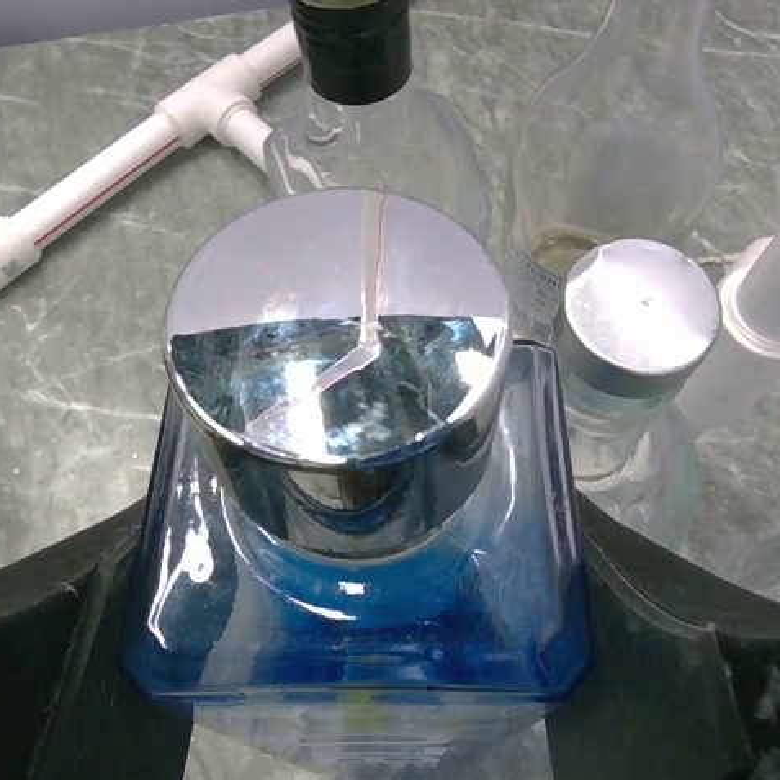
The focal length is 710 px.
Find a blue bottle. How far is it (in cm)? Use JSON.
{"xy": [355, 620], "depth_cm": 9.2}
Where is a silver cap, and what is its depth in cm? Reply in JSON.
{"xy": [640, 303], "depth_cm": 14.7}
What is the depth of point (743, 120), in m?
0.47
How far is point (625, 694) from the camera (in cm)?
7.8
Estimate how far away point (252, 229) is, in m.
0.09
